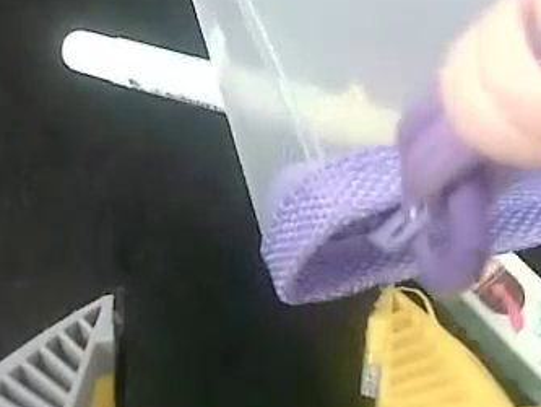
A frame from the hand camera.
Input: does the eraser near (536, 334) sit closer to the lens than the surface at (467, 380) does
Output: no
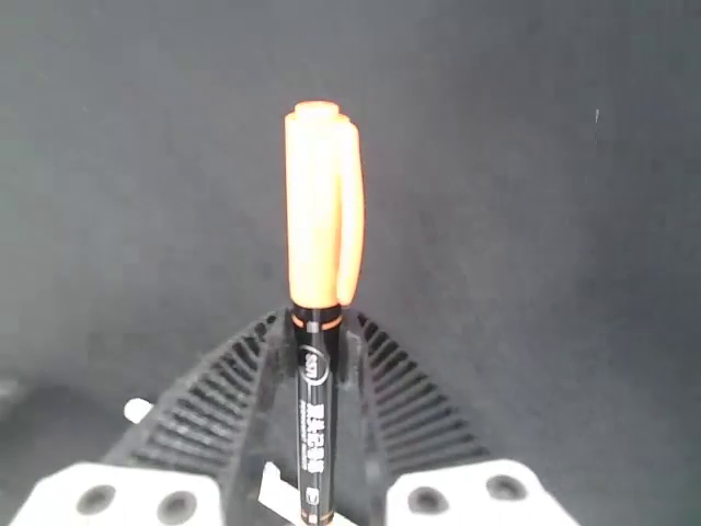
Input: does the surface at (636, 425) sit closer to the lens than the surface at (148, 401) does
Output: yes
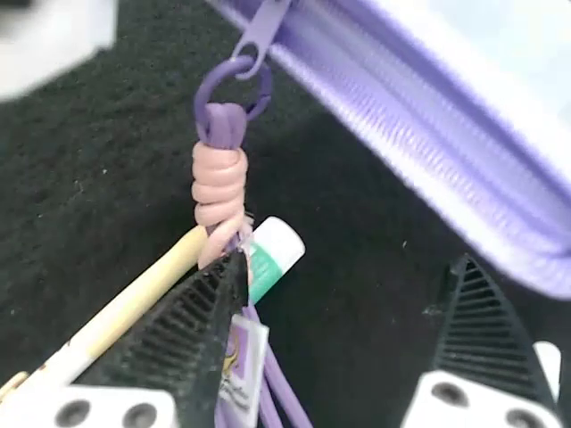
Input: does the surface at (129, 119) sit closer to the lens than the surface at (494, 367) does
Output: no
